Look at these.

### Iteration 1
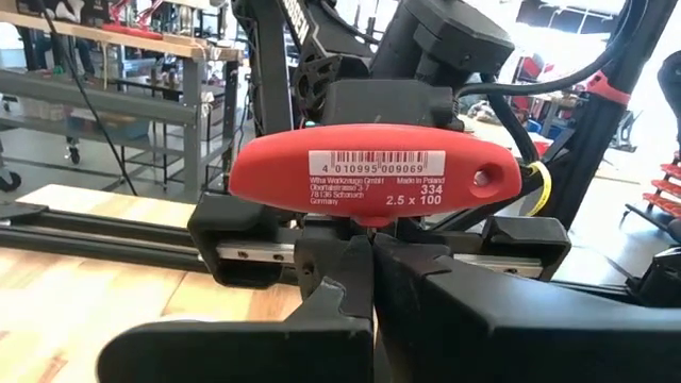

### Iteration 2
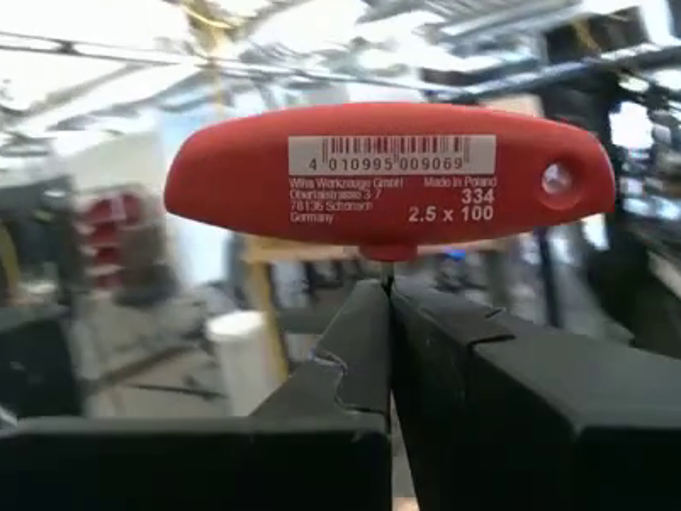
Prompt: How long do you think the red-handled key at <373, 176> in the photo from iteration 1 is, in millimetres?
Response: about 76 mm

